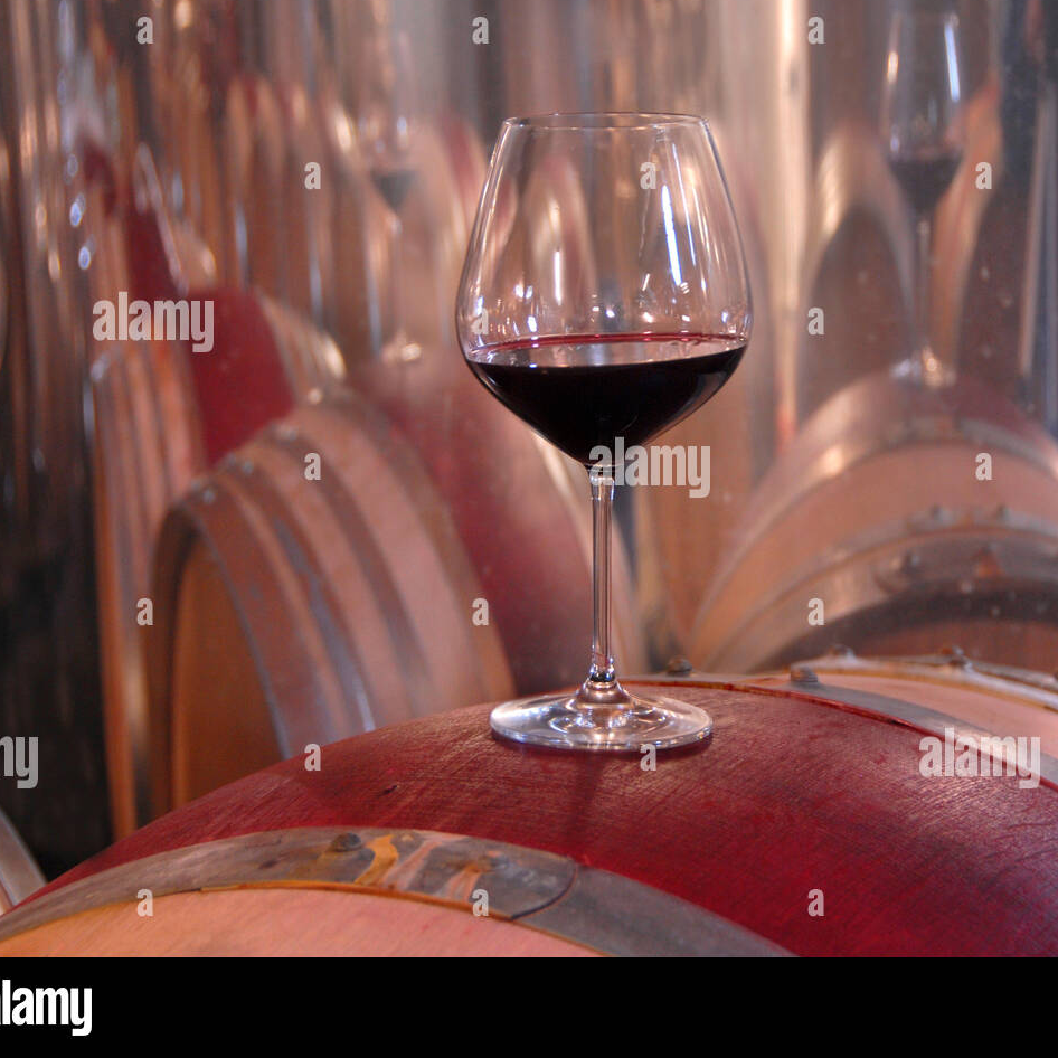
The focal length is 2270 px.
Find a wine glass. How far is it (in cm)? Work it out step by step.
Location: (605, 341)
Edges: (601, 747), (605, 114)
Apparent size = √((605 - 601)² + (747 - 114)²) = 633 px
True size ≈ 21.8 cm
Distance from the camera = focal length × true size / apparent size = 2270 × 21.8 / 633 = 78.2 cm
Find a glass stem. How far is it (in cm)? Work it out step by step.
Location: (602, 584)
Edges: (602, 468), (602, 695)
Apparent size = 695 - 468 = 227 px
True size ≈ 8.0 cm
Distance from the camera = focal length × true size / apparent size = 2270 × 8.0 / 227 = 80.0 cm
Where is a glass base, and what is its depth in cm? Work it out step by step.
Location: (602, 723)
Edges: (489, 719), (709, 723)
Apparent size = √((709 - 489)² + (723 - 719)²) = 220 px
True size ≈ 7.7 cm
Distance from the camera = focal length × true size / apparent size = 2270 × 7.7 / 220 = 79.5 cm
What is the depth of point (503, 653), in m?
1.197
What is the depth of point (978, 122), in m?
1.147
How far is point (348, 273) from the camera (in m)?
1.180
